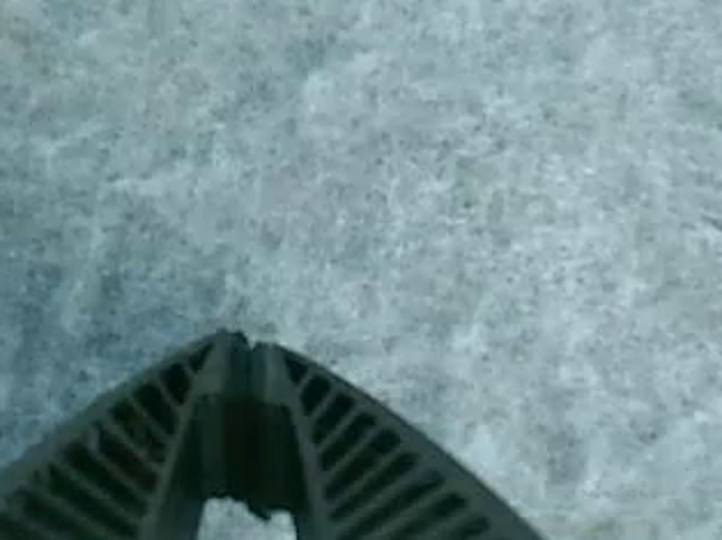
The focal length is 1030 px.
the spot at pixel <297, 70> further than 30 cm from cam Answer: no
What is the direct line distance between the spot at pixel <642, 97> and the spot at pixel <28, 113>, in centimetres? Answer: approx. 9.5 cm
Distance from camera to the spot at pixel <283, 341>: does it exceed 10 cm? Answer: yes
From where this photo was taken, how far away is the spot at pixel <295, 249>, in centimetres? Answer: approx. 15.3 cm
